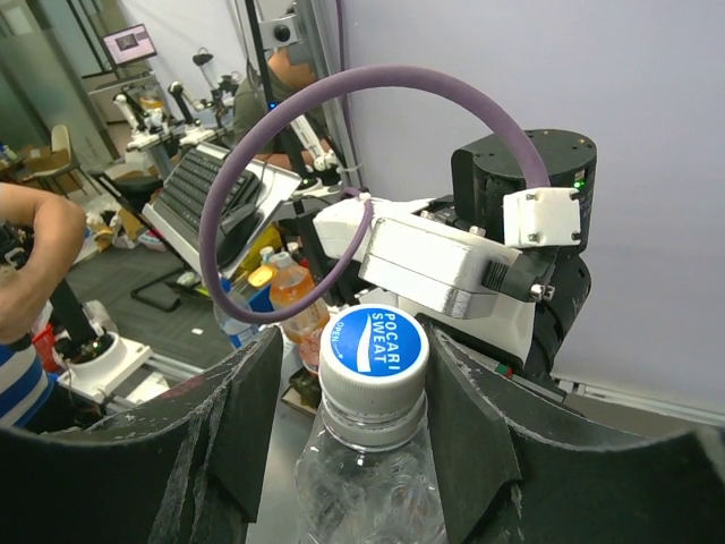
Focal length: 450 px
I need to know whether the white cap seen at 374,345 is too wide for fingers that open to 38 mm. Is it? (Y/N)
N.
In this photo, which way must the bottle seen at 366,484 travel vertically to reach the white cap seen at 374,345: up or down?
Up.
